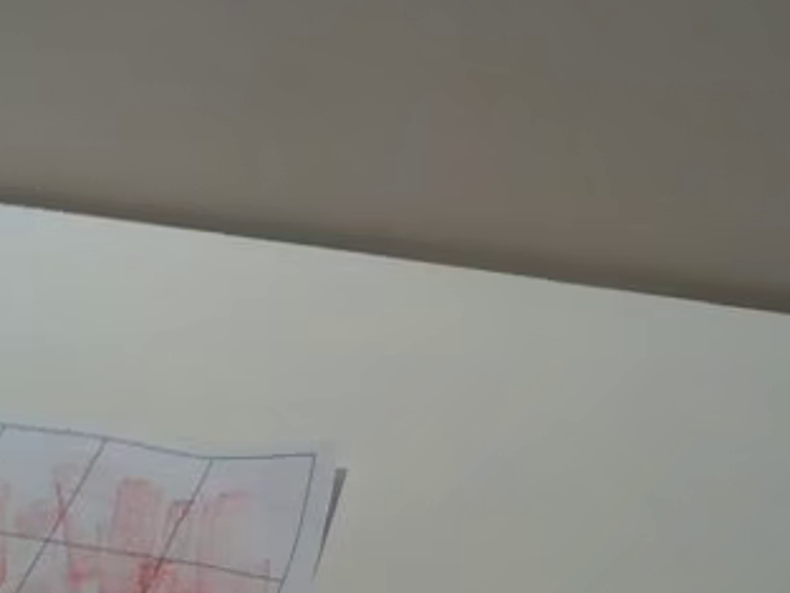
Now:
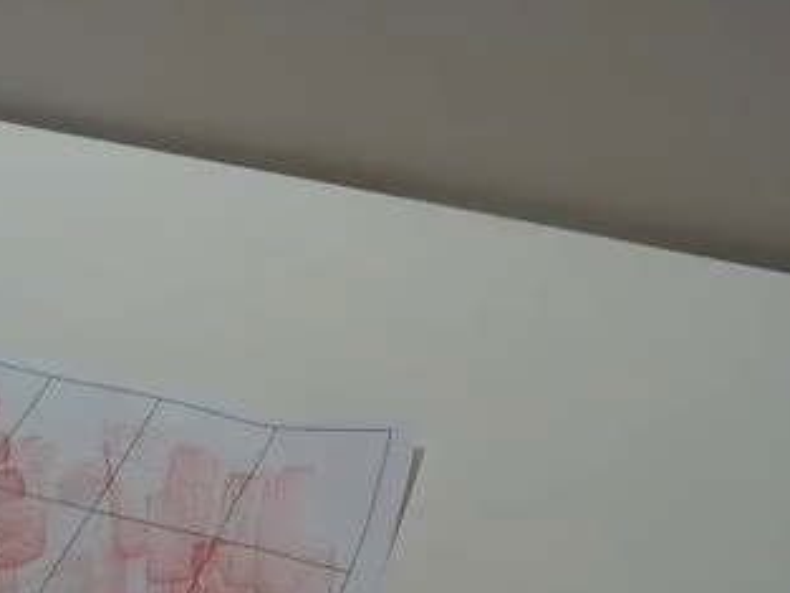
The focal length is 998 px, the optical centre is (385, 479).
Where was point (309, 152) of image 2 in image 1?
[233, 214]
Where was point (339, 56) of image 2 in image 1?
[255, 128]
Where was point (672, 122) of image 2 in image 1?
[551, 173]
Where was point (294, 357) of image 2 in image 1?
[225, 396]
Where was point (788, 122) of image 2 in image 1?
[650, 168]
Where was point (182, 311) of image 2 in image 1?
[123, 361]
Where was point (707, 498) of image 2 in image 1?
[595, 497]
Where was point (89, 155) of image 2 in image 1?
[32, 225]
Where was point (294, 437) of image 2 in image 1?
[227, 466]
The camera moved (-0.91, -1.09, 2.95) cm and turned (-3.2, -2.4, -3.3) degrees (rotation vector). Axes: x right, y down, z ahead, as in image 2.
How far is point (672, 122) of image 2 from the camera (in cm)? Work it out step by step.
In image 1: (551, 173)
Lens distortion: small
With the camera's turn undone = (551, 173) rotated by (3.2, 2.4, 3.3) degrees = (617, 120)
Parallax in x = 617 - 672 = -55 px
Pixels from centre = 617 - 385 = 232 px
Depth = (focal length × move right - pixels from centre × move ahead) / parallax = (998 × (-0.91) - 232 × 2.95) / (-55) = (-908.18 - 684.4) / (-55) = -1592.58 / (-55) = 29.0 cm
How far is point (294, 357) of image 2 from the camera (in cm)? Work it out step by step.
In image 1: (225, 396)
Lens distortion: small
With the camera's turn undone = (225, 396) rotated by (3.2, 2.4, 3.3) degrees = (273, 332)
Parallax in y = 332 - 357 = -25 px
Pixels from centre = 332 - 479 = -147 px
Depth = (focal length × move down - pixels from centre × move ahead) / parallax = (998 × (-1.09) - (-147) × 2.95) / (-25) = (-1087.82 - (-433.65)) / (-25) = -654.17 / (-25) = 26.2 cm
